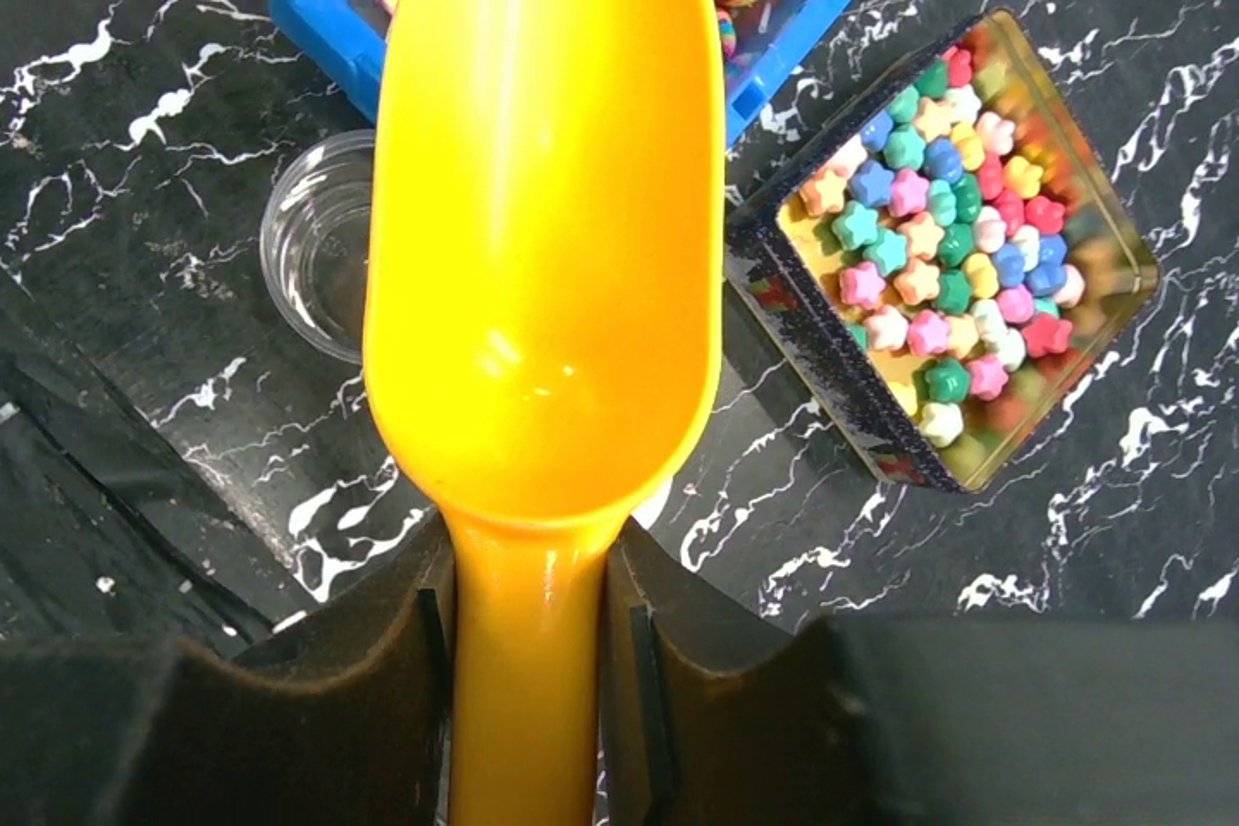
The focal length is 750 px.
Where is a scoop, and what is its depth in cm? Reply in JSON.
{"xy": [542, 322], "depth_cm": 14.2}
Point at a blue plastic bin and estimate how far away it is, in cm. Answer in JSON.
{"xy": [770, 47], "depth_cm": 24.5}
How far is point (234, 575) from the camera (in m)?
0.32
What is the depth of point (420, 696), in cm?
10.1
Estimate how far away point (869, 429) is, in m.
0.37
